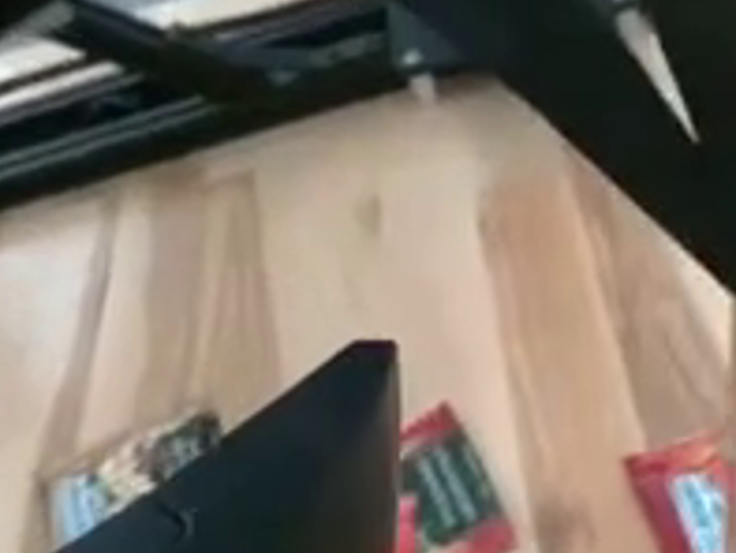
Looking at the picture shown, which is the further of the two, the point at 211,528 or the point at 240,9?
the point at 240,9

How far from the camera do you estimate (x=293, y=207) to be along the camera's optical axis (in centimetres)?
57.8

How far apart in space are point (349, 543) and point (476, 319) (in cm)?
40.0

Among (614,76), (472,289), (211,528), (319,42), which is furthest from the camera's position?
(319,42)

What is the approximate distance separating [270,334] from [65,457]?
0.094m

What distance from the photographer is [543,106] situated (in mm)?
128

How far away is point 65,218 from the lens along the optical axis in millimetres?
634

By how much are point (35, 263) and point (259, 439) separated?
55.0 centimetres

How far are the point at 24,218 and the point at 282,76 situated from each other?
5.99 inches

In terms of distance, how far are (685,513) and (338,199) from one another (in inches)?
9.65

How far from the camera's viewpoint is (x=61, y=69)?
2.380ft

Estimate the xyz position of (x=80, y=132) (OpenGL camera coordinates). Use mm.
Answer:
(-151, 78, -661)

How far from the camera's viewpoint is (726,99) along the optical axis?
0.125m

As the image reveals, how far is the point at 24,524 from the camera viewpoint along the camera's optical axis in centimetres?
48.7

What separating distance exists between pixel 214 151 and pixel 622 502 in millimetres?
314

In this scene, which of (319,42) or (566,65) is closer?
(566,65)

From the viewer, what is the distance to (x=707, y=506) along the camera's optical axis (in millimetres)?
379

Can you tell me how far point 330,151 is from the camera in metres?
0.598

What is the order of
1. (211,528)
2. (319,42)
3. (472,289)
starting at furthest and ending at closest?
(319,42), (472,289), (211,528)

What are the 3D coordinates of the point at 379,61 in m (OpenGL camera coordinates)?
(0.006, 0.109, -0.612)

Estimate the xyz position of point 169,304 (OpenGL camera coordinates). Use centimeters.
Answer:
(-8.6, -1.1, -55.4)

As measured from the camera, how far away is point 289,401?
0.311ft
